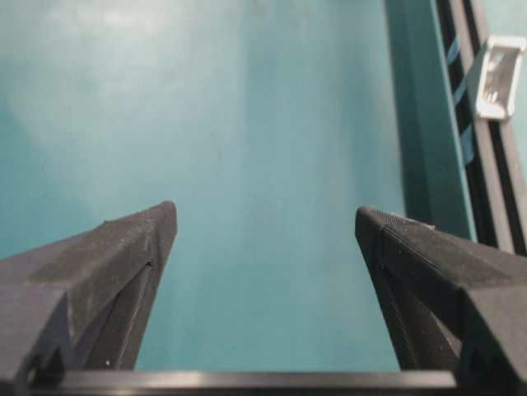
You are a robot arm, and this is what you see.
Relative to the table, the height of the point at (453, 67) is 1.0 in.
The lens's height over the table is 9.7 in.
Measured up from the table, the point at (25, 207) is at 0.0 in.
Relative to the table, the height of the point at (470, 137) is 1.2 in.
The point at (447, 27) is 1.0 in above the table.
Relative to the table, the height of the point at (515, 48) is 2.4 in.
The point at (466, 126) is 1.1 in above the table.
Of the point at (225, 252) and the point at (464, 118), the point at (225, 252) is lower.
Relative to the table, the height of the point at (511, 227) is 1.4 in.
